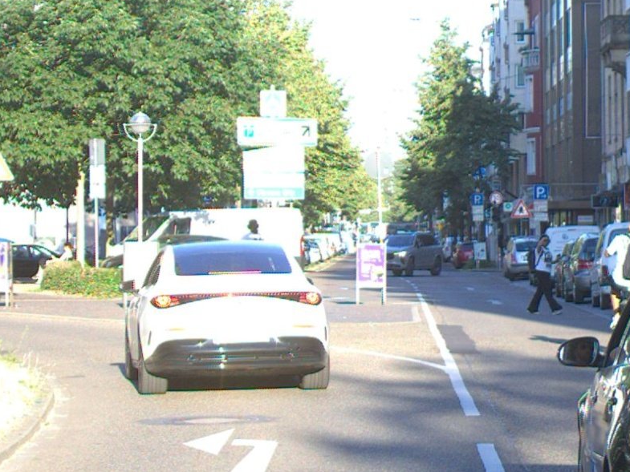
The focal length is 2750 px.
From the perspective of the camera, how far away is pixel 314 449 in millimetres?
19347

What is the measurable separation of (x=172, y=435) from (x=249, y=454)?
69.0 inches

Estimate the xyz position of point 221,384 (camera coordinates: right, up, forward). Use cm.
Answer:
(-92, -146, 2727)

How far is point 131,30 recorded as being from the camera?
6680 centimetres

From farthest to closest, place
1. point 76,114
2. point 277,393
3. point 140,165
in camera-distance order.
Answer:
point 140,165, point 76,114, point 277,393

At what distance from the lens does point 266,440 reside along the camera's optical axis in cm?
2022

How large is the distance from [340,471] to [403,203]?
128 feet

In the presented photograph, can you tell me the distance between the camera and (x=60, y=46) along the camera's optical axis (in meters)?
68.4

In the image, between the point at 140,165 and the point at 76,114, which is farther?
the point at 140,165

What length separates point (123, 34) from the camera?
219ft

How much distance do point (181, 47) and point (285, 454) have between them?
50.3 meters

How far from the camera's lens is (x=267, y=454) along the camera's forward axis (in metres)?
18.9

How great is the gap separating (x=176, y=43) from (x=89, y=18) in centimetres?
273

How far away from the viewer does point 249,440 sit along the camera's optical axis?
66.5 ft

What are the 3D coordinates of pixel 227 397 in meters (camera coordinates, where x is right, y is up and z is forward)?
(-0.81, -1.49, 25.55)

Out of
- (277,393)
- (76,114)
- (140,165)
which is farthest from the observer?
(140,165)

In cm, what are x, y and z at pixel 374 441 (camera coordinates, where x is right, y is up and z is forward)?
(43, -148, 1994)

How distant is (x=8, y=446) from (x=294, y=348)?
644 cm

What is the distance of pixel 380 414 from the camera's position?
22.7m

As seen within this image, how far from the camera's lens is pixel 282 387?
2655cm

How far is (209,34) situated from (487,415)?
159 feet

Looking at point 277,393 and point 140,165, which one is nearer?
point 277,393
